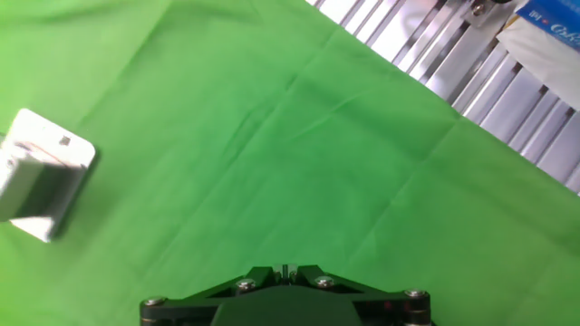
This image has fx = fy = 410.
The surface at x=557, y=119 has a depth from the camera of 48.6cm.
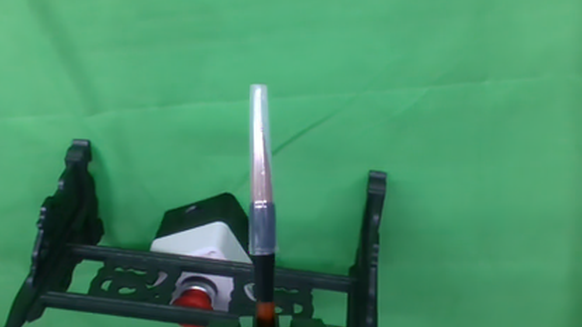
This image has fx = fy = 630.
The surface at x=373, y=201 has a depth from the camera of 50.2cm.
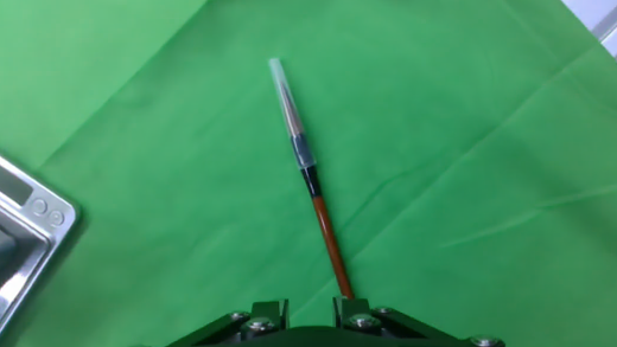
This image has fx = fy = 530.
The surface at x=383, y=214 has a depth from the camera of 33.8cm.
